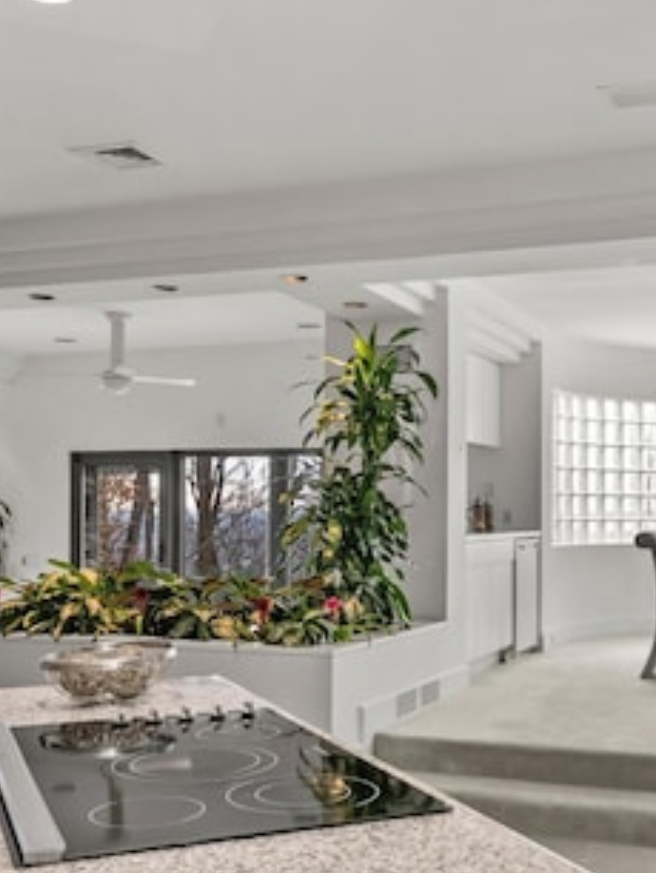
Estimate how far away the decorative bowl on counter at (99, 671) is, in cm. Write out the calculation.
Opposite edges: (39, 665), (174, 656)
Physical size ≈ 26.1 cm
Size in pixels = √((174 − 39)² + (665 − 656)²) = 135 px
Focal length ≈ 1100 px
Depth = focal length × physical size / size in pixels = 1100 × 26.1 / 135 = 212.7 cm
